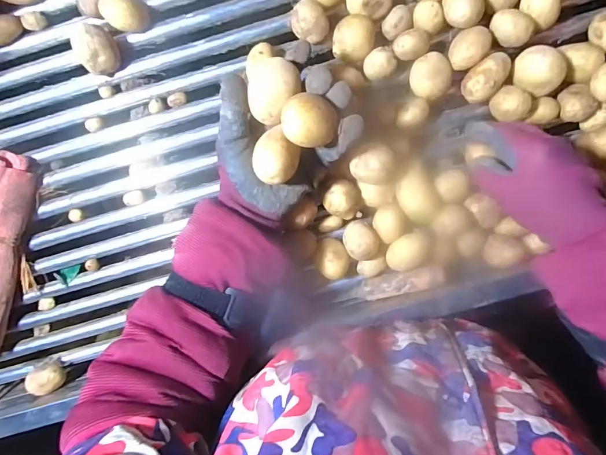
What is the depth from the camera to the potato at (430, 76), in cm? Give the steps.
Opposite edges: (431, 51), (431, 101)
Physical span across the line of sight ≈ 5.5 cm
Span in pixels = 101 - 51 = 50 px
Focal length ≈ 390 px
Depth = focal length · physical span / span in pixels = 390 · 5.5 / 50 = 42.9 cm
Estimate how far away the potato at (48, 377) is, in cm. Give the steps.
Opposite edges: (25, 389), (64, 368)
Physical span across the line of sight ≈ 5.4 cm
Span in pixels = √((64 - 25)² + (389 - 368)²) = 44 px
Depth = focal length · physical span / span in pixels = 390 · 5.4 / 44 = 47.9 cm
